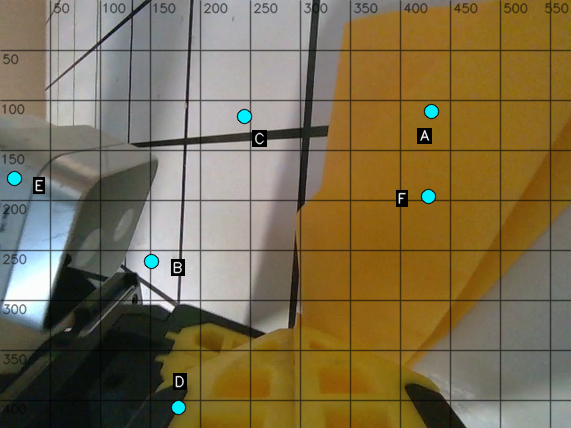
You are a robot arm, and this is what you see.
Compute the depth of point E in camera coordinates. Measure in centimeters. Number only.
7.1
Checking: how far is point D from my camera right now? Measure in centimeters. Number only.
5.7
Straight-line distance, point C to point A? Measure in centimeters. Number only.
9.2
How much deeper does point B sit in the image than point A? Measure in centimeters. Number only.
15.5
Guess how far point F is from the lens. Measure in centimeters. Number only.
9.5
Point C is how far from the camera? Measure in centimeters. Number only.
16.2
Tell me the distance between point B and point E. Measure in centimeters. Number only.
18.4
